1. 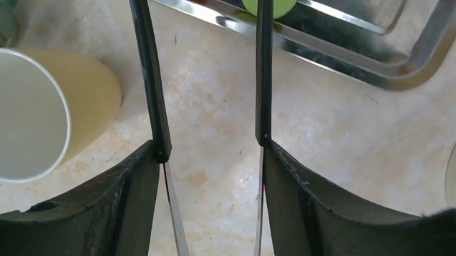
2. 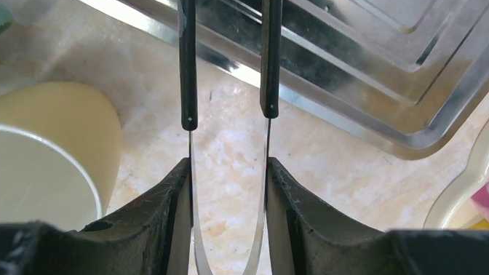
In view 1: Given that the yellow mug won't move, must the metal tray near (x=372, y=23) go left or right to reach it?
Left

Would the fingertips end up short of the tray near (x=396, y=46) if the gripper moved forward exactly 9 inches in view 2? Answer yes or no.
No

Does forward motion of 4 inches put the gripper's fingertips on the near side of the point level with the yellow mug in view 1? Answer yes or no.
No

